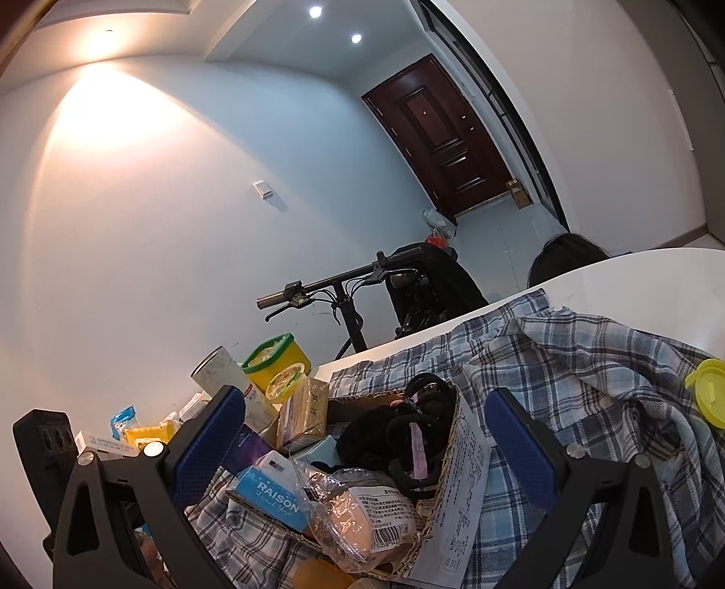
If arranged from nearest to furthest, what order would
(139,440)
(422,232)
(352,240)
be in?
(139,440) → (352,240) → (422,232)

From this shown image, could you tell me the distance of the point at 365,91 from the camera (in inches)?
127.72

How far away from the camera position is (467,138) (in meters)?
3.223

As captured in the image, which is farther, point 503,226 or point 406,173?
point 406,173

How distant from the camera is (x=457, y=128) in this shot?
10.471ft

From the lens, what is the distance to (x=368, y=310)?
1.655 metres

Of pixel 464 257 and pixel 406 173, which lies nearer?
pixel 464 257

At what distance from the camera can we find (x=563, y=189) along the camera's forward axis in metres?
1.095

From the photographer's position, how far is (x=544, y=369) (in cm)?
24.3

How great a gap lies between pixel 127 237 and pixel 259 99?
54.77 inches

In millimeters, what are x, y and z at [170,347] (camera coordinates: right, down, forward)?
(-599, 159, 737)

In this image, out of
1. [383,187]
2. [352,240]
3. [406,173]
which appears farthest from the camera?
[406,173]

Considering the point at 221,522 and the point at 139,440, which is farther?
the point at 139,440

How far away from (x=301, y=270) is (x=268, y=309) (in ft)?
1.005

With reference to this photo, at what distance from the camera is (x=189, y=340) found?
801 millimetres

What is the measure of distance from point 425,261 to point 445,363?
0.779 meters

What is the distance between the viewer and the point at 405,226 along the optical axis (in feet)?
8.740

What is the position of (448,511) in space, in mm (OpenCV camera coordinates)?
(48, 120, 120)

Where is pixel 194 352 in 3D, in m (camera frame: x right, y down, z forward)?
(-0.545, 0.182, 0.801)

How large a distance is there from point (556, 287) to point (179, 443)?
1.404 feet

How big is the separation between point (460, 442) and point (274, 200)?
1417 millimetres

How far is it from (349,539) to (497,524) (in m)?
0.141

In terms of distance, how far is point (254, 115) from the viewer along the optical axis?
1.426m
